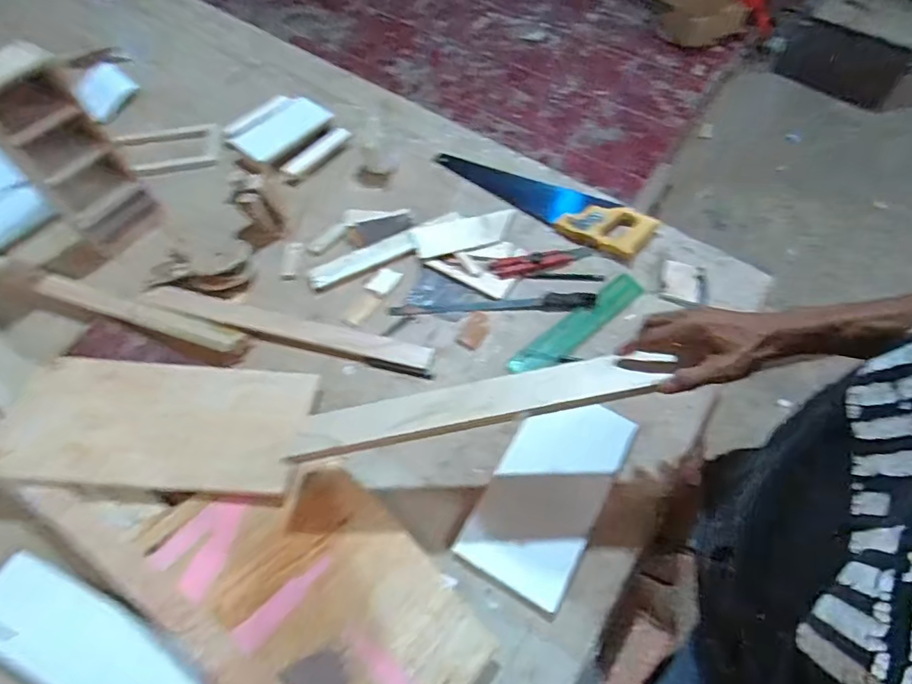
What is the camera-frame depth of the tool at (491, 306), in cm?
80.7
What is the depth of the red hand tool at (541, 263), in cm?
83.7
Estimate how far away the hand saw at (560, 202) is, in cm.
90.9
